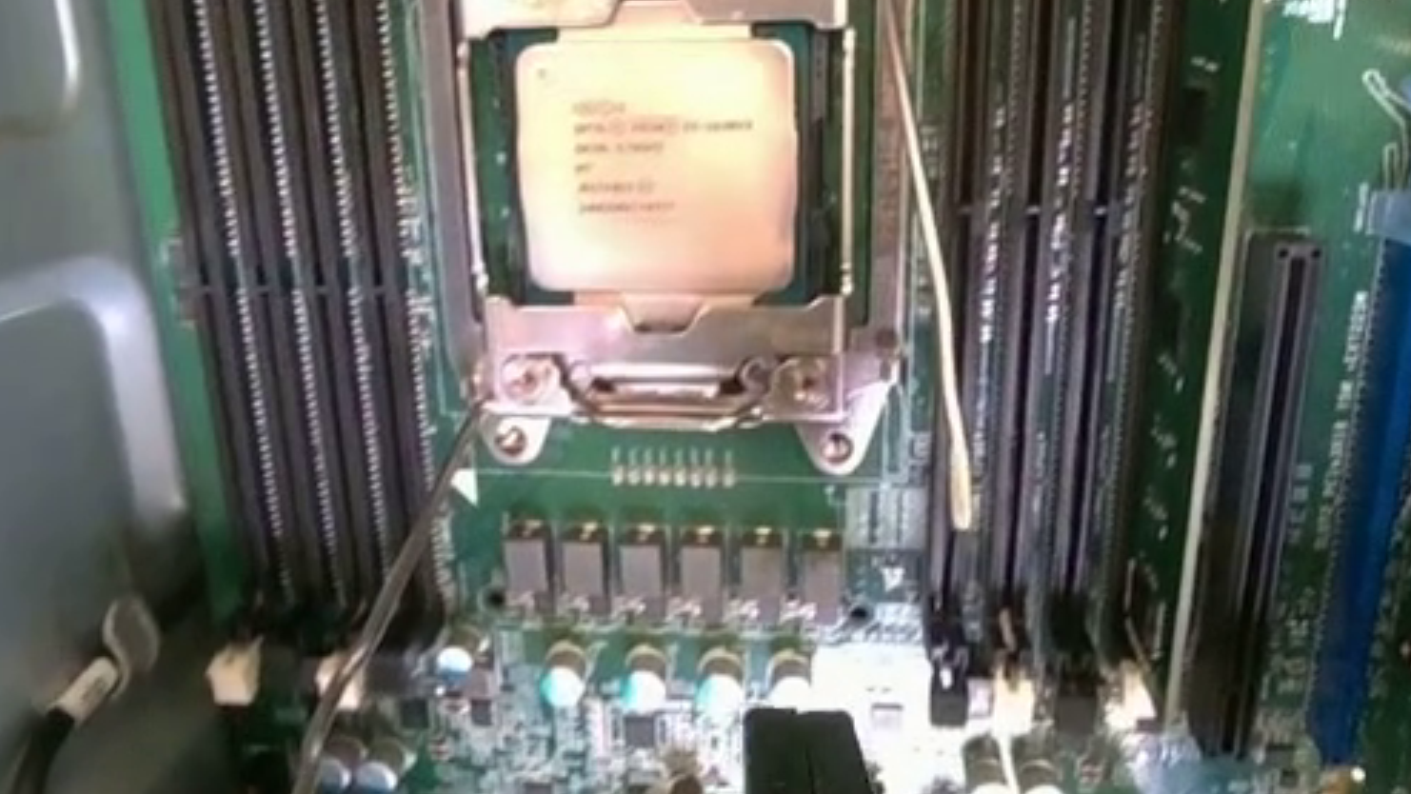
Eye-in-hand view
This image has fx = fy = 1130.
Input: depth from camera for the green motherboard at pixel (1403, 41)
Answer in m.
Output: The camera is 0.165 m from the green motherboard at pixel (1403, 41).
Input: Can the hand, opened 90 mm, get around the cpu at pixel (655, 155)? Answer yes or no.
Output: Yes
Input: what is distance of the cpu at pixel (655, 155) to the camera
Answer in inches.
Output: Estimated at 6.8 in.
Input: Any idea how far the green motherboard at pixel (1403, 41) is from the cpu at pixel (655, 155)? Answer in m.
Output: Around 0.112 m.
